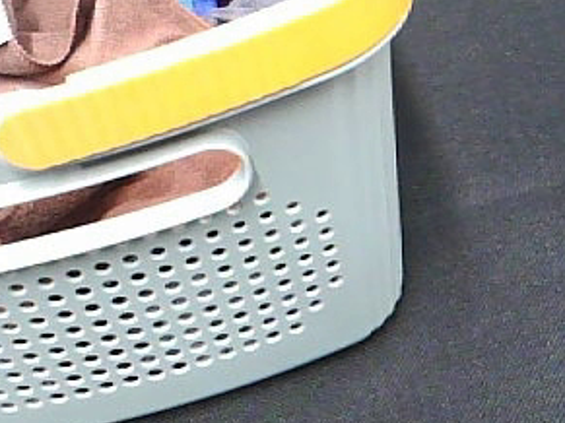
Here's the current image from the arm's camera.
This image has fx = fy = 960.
Q1. How far is the surface at (187, 130) from the surface at (6, 51) in cm?
A1. 18.3 centimeters.

Q2. Please tell me the depth of the surface at (6, 51) as seen from the camera. I need it in cm.
A2. 44.8 centimeters.

Q3. How far is the grey basket seen at (140, 299) away from the surface at (259, 0) in cm?
A3. 22.8 centimeters.

Q4. The grey basket seen at (140, 299) and the surface at (259, 0): which of them is farther from the lens?
A4. The surface at (259, 0).

Q5. Can you estimate how far the surface at (325, 30) is from the surface at (257, 365) in cm?
A5. 17.0 centimeters.

Q6. What depth would a depth sensor at the camera report for the surface at (505, 367) in cm?
A6. 40.8 centimeters.

Q7. Does the surface at (325, 30) or the surface at (513, 286) sit farther from the camera?
A7. The surface at (513, 286).

